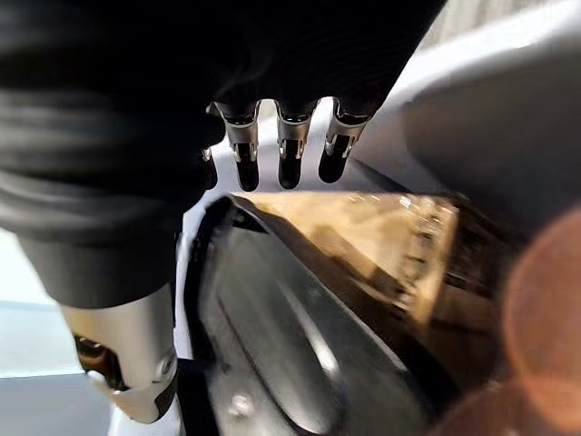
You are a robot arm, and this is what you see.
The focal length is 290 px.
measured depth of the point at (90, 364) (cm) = 7
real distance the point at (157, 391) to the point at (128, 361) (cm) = 2
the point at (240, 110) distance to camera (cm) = 10
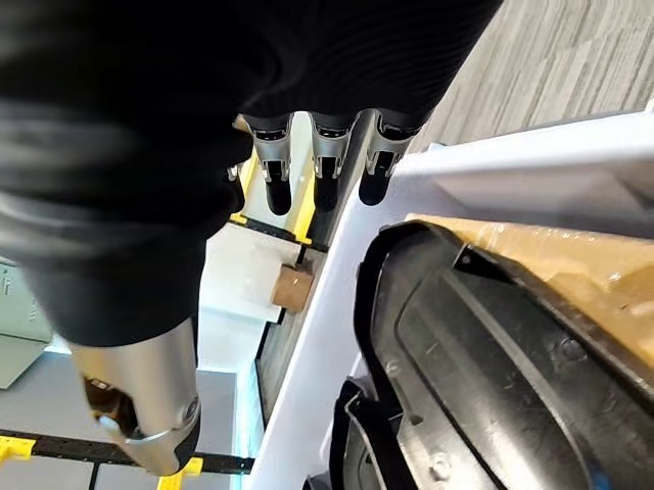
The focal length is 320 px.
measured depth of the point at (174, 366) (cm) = 7
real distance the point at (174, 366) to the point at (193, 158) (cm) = 5
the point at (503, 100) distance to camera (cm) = 72
